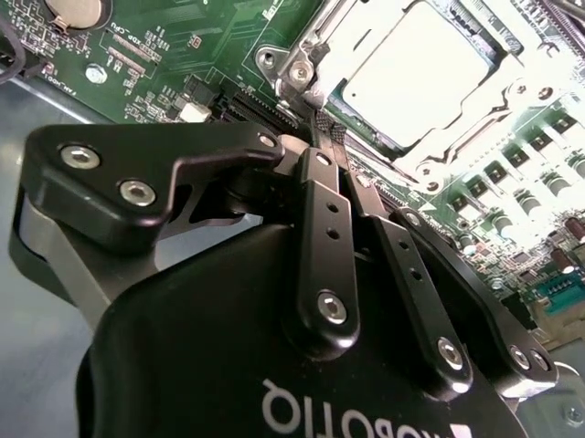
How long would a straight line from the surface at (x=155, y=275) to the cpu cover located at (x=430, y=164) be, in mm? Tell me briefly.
distance from the surface at (x=155, y=275) to the cpu cover located at (x=430, y=164) is roughly 127 mm
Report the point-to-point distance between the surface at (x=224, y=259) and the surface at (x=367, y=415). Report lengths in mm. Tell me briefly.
Taking depth into account, the surface at (x=224, y=259) and the surface at (x=367, y=415) are 41 mm apart.
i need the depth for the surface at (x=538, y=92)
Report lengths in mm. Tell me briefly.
The depth of the surface at (x=538, y=92) is 139 mm.
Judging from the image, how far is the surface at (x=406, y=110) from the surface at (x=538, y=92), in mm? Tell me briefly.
The straight-line distance between the surface at (x=406, y=110) and the surface at (x=538, y=92) is 52 mm.
